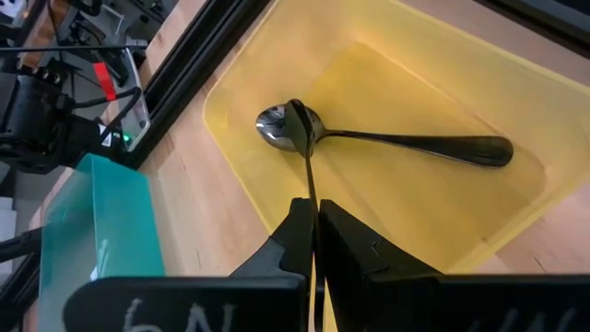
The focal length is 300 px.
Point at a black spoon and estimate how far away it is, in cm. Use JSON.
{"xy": [477, 150], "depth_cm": 16.1}
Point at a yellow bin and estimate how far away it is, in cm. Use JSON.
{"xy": [392, 74], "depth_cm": 20.7}
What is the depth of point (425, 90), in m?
0.190
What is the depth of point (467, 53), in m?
0.133
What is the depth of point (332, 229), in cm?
8.4
